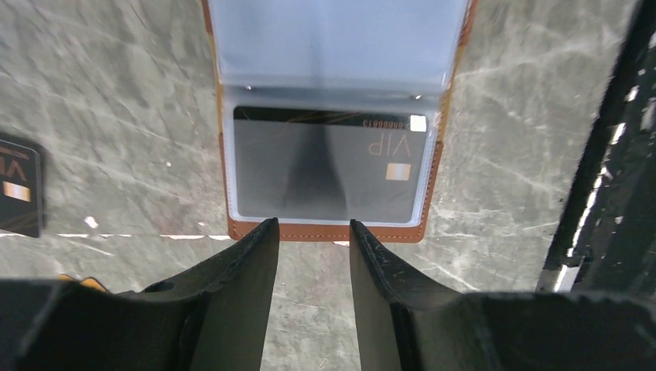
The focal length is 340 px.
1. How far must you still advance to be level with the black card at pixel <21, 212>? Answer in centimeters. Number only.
1.8
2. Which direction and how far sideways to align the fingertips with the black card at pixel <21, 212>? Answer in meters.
0.155 to the left
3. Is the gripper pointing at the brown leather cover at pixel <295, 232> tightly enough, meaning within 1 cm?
No.
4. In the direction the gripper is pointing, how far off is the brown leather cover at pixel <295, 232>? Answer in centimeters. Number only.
1.0
